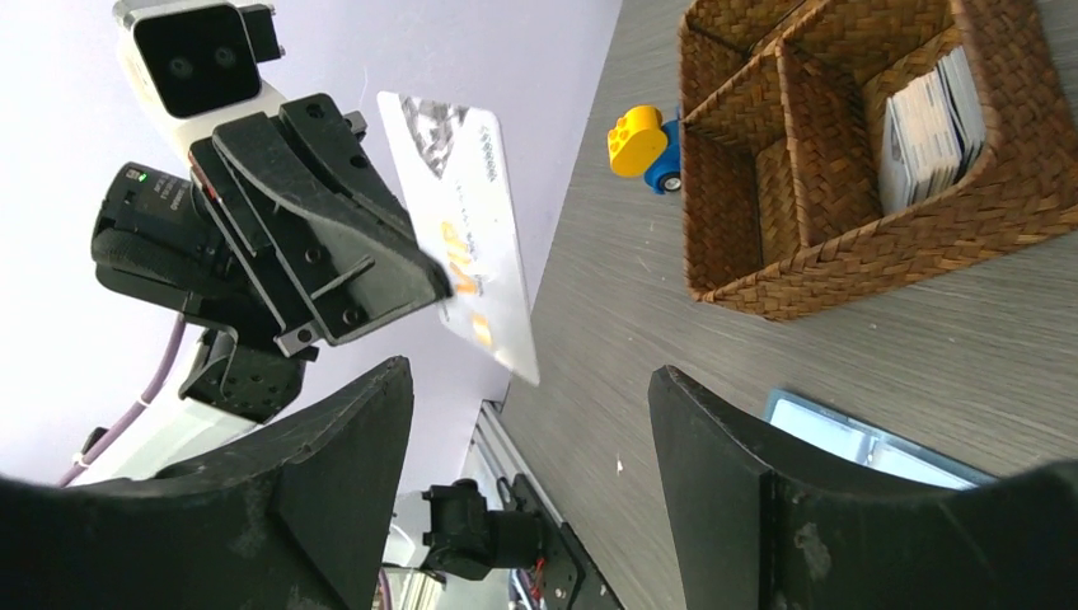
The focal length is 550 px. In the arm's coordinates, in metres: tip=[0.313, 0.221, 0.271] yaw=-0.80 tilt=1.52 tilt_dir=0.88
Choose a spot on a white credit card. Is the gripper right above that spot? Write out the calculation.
White credit card: pixel (443, 136)
Spot straight below the gripper: (1033, 484)
Error right in the image ≈ 0.023 m (measured in the arm's xy plane; from this camera angle, the point appears left of the landing spot)
Error up in the image ≈ 0.049 m
Image right, in the arm's axes = (cos(yaw), sin(yaw)) = (cos(-0.80), sin(-0.80)) = (0.697, -0.717)
Image up, in the arm's axes = (-sin(yaw), cos(yaw)) = (0.717, 0.697)
Move = error right · image right + error up · image up = 0.023 · (0.697, -0.717) + 0.049 · (0.717, 0.697) = (0.051, 0.018) m
New position = tip + move = (0.313, 0.221) + (0.051, 0.018) = (0.364, 0.239) m
Length of the move = √(0.051² + 0.018²) = 0.054 m
Lined up (within 0.02 m)? 0.054 ≥ 0.02, so no
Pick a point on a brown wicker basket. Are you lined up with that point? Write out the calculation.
Brown wicker basket: pixel (854, 47)
Spot straight below the gripper: (1033, 484)
Error right in the image ≈ 0.034 m (measured in the arm's xy plane; from this camera angle, the point appears left of the landing spot)
Error up in the image ≈ 0.257 m
Image right, in the arm's axes = (cos(yaw), sin(yaw)) = (cos(-0.80), sin(-0.80)) = (0.697, -0.717)
Image up, in the arm's axes = (-sin(yaw), cos(yaw)) = (0.717, 0.697)
Move = error right · image right + error up · image up = 0.034 · (0.697, -0.717) + 0.257 · (0.717, 0.697) = (0.208, 0.155) m
New position = tip + move = (0.313, 0.221) + (0.208, 0.155) = (0.521, 0.376) m
Length of the move = √(0.208² + 0.155²) = 0.259 m
Lined up (within 0.02 m)? 0.259 ≥ 0.02, so no
